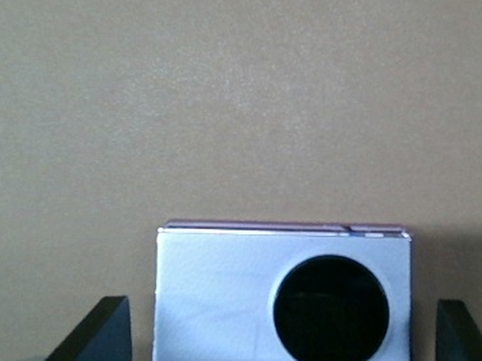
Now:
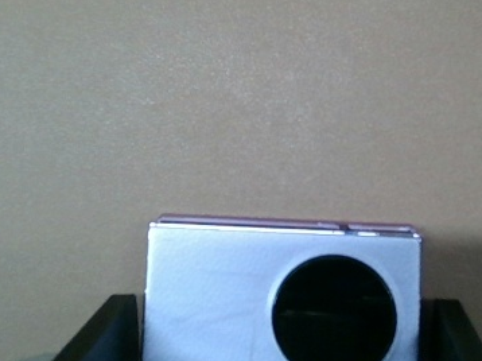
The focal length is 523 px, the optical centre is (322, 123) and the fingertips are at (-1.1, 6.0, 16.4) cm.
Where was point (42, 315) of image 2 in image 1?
[60, 316]
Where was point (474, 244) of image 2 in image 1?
[462, 241]
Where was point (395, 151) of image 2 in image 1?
[386, 155]
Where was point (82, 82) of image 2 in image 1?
[91, 96]
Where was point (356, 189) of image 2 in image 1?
[350, 192]
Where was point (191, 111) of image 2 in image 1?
[194, 121]
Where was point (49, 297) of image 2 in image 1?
[66, 298]
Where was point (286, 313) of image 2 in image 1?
[286, 309]
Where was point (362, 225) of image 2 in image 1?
[357, 226]
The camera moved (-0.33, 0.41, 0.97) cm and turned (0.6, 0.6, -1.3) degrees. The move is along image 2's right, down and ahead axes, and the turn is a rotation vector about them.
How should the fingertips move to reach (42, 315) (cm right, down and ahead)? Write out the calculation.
Match in image 1: (60, 316)
Lens distortion: small
Corrected for the turn = (60, 316) rotated by (-0.6, -0.6, 1.3) degrees = (48, 317)
Shift in x = 48 - 42 = 6 px, too small to triangulate
Depth by eye ≈ 15.8 cm
Right of the camera ≈ -8.6 cm
Down from the camera ≈ 5.9 cm
Offset = (right, down, depth) - fingertips = (-8.6, 5.9, 15.8) - (-1.1, 6.0, 16.4) = (-7.5, -0.1, -0.6) cm
Between the fingers? no
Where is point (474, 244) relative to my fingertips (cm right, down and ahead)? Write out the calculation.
Match in image 1: (462, 241)
Lens distortion: small
Corrected for the turn = (462, 241) rotated by (-0.6, -0.6, 1.3) degrees = (454, 250)
Shift in x = 454 - 474 = -20 px
Pixels from centre = 454 - 322 = 132 px
Depth = (focal length · move right - pixels from centre · move ahead) / shift = (523 · (-0.33) - 132 · 0.97) / (-20) = (-172.59 - 128.04) / (-20) = -300.63 / (-20) = 15.0 cm
Right of the camera = (x - centre x) · depth / focal length = (474 - 322) · 15.0 / 523 = 4.4 cm
Down from the camera = (y - centre y) · depth / focal length = (244 - 123) · 15.0 / 523 = 3.5 cm
Offset = (right, down, depth) - fingertips = (4.4, 3.5, 15.0) - (-1.1, 6.0, 16.4) = (5.5, -2.5, -1.4) cm
Between the fingers? no
